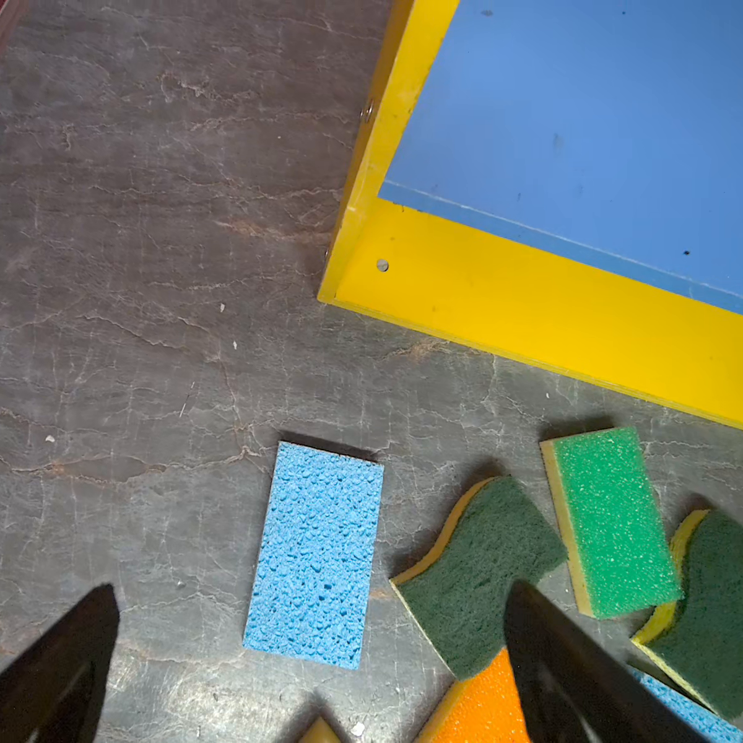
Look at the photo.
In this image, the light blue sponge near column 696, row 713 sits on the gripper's right.
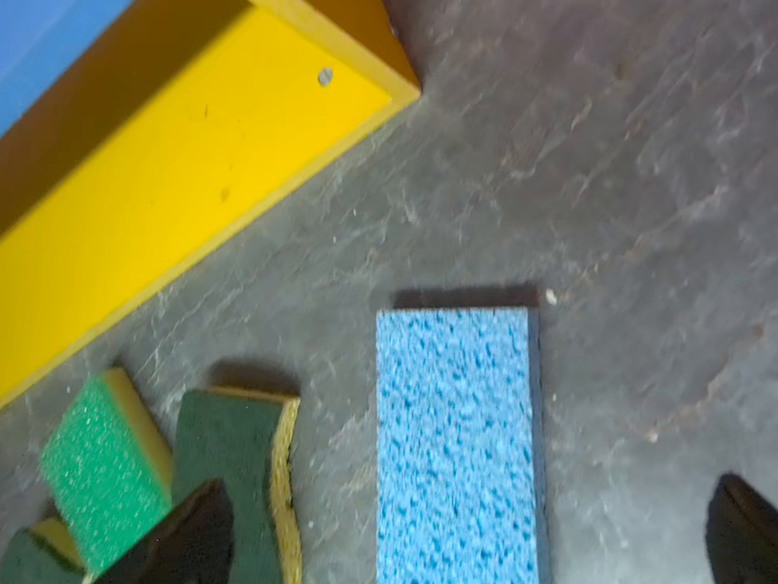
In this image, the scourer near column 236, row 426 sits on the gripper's left.
